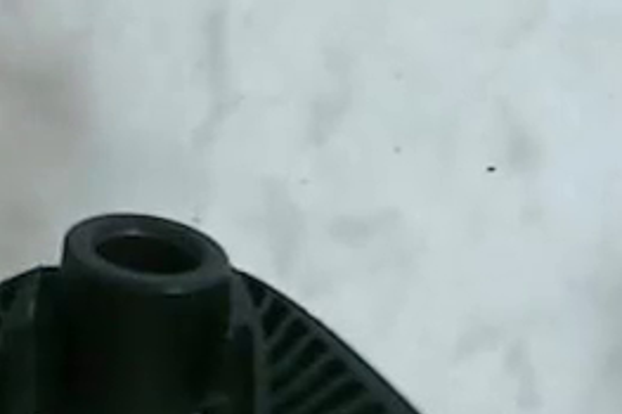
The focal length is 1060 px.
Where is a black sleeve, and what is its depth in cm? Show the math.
Position in the image: (126, 379)
Opposite edges: (39, 364), (204, 406)
Size in pixels = √((204 − 39)² + (406 − 364)²) = 170 px
True size ≈ 2.0 cm
Distance from the camera = focal length × true size ÷ size in pixels = 1060 × 2.0 ÷ 170 = 12.5 cm
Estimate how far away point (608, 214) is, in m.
0.160
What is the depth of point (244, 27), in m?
0.160
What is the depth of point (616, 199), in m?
0.160
